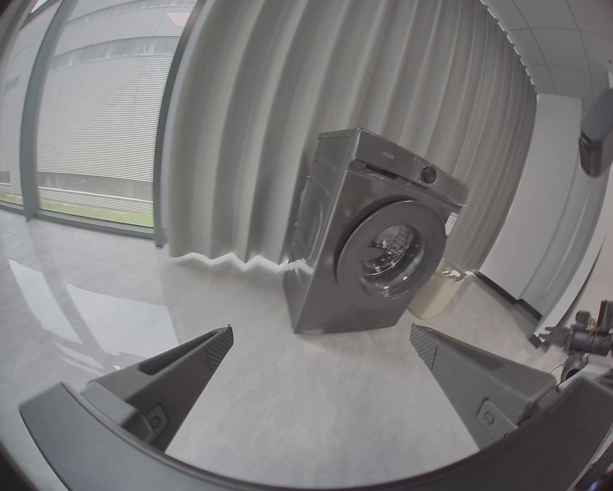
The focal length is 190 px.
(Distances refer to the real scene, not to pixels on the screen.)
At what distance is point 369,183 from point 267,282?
805mm

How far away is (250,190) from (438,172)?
0.853m

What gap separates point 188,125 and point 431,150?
1.515m

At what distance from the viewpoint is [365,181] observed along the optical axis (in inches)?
20.00

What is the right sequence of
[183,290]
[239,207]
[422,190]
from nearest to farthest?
1. [422,190]
2. [183,290]
3. [239,207]

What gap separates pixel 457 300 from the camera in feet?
4.563

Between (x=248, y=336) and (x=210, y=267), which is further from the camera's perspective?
(x=210, y=267)

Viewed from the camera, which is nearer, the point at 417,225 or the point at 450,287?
the point at 417,225

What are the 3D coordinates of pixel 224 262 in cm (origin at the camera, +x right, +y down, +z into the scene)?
(-51.5, 10.7, 113.4)

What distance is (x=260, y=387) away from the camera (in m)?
0.562

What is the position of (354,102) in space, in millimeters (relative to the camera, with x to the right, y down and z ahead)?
(242, -735, 798)

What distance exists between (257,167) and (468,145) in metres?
1.607

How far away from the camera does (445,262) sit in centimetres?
122.7

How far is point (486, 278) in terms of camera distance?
195.8cm

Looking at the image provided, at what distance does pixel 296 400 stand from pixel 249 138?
1.124 m

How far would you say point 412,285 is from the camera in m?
0.805

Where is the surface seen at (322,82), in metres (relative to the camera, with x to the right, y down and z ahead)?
(0.067, -0.789, 0.721)

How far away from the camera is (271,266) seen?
1.227 metres

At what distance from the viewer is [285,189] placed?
986mm

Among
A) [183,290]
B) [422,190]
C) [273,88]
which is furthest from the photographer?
[183,290]

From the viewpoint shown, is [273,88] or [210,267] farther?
[210,267]

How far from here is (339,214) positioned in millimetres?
548

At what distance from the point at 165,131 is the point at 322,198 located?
0.902m
